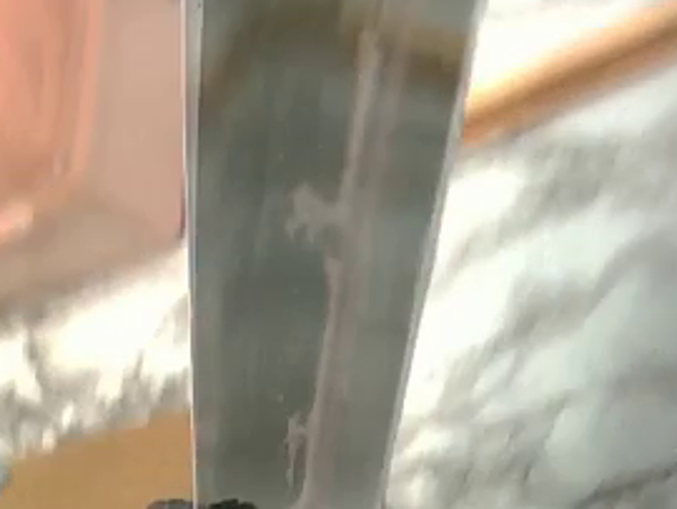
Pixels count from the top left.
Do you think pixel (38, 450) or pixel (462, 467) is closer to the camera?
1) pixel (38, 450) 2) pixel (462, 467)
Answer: 2
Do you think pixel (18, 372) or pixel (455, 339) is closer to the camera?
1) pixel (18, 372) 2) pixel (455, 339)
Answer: 2
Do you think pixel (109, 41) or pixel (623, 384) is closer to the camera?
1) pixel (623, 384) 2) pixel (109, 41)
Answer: 1
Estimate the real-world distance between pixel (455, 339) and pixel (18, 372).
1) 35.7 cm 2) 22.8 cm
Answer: 1
